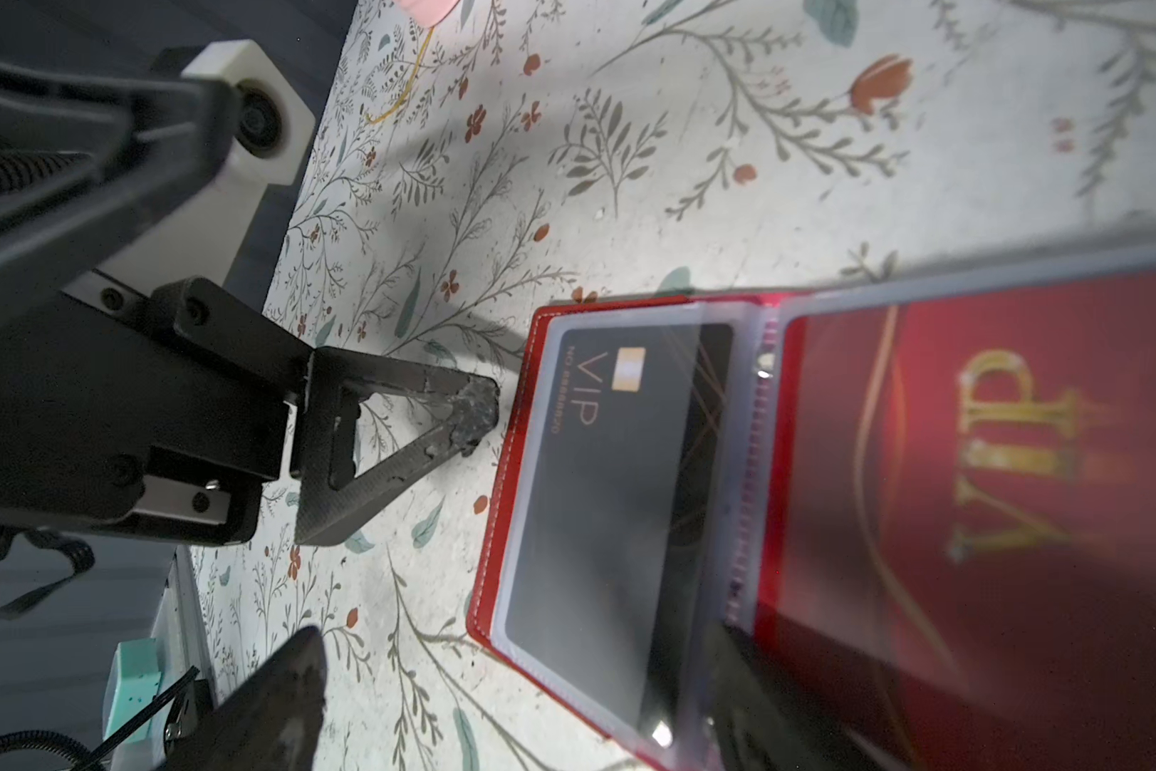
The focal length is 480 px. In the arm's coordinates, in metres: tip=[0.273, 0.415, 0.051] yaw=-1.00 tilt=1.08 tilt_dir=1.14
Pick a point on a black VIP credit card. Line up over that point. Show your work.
Black VIP credit card: at (610, 546)
Where the gripper would land: (605, 647)
Gap right in the image ~ 0.004 m
Gap up in the image ~ 0.020 m
Image right, in the arm's axes = (cos(yaw), sin(yaw)) = (cos(-1.00), sin(-1.00)) = (0.540, -0.841)
Image up, in the arm's axes = (-sin(yaw), cos(yaw)) = (0.841, 0.540)
Move = gap right * image right + gap up * image up = 0.004 * (0.540, -0.841) + 0.020 * (0.841, 0.540) = (0.019, 0.007) m
New position = tip + move = (0.273, 0.415) + (0.019, 0.007) = (0.292, 0.422) m
Distance to move = sqrt(0.019**2 + 0.007**2) = 0.02025 m
Lined up to begin with (within 0.02 m)? 0.02025 >= 0.02, so no
